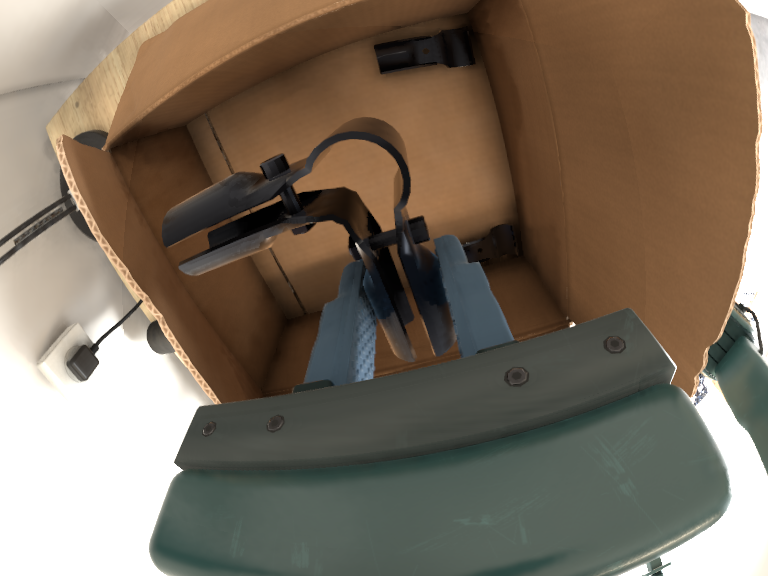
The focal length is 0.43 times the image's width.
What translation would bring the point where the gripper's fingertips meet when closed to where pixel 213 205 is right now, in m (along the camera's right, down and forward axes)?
(-0.070, -0.020, -0.046)

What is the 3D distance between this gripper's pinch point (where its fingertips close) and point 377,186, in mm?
216

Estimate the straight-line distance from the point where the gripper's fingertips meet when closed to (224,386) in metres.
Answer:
0.152

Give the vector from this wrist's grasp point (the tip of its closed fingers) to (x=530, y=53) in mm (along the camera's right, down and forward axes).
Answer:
(88, -147, 17)

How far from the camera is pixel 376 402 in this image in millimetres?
63

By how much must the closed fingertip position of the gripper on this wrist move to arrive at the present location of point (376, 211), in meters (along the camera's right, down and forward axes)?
(-0.018, -0.074, 0.207)

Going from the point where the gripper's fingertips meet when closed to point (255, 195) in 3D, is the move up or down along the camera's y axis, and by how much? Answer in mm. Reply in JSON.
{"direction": "up", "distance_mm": 21}

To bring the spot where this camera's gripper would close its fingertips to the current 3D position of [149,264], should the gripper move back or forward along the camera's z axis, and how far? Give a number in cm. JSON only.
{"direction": "forward", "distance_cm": 2.2}

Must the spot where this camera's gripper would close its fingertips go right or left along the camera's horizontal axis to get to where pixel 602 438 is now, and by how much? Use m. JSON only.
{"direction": "right", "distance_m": 0.024}

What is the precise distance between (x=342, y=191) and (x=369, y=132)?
4.0 centimetres

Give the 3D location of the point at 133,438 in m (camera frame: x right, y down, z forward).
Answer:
(-0.396, 0.238, 0.384)

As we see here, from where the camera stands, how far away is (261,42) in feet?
0.521

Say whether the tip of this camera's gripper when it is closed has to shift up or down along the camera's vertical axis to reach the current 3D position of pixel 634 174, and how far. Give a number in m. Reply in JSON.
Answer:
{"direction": "up", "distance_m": 0.048}

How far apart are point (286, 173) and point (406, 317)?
91 mm

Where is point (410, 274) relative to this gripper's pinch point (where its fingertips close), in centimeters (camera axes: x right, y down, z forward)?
(0.0, 0.5, -3.5)

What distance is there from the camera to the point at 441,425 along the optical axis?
2.11 inches

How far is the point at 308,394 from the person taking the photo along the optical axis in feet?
0.231

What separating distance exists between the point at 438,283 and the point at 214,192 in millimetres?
91

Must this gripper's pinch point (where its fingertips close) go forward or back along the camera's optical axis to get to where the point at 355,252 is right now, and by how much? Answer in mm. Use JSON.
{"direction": "back", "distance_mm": 28}

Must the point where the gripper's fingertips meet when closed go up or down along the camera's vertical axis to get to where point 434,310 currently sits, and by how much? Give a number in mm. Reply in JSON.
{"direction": "down", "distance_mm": 18}
